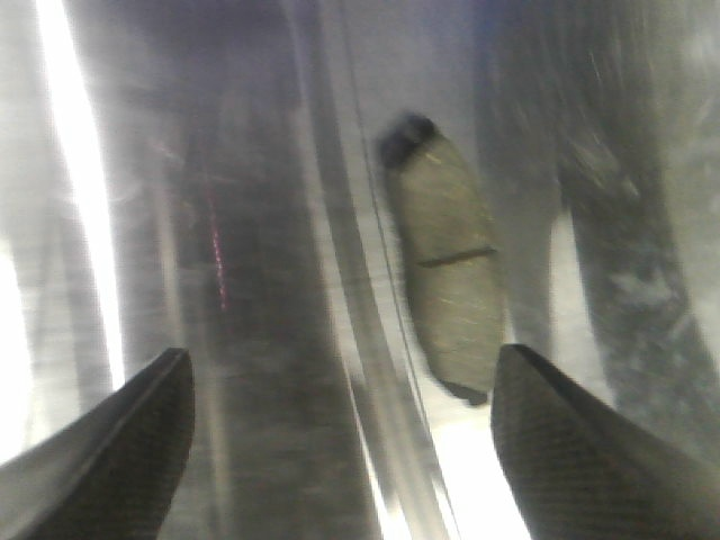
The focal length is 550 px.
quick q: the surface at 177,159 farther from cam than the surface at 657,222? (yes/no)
no
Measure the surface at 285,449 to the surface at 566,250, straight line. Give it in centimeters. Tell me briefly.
I'd say 14.8 cm.
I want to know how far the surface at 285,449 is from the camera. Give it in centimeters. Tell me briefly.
Roughly 22.4 cm from the viewpoint.
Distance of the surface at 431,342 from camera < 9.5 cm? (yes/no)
no
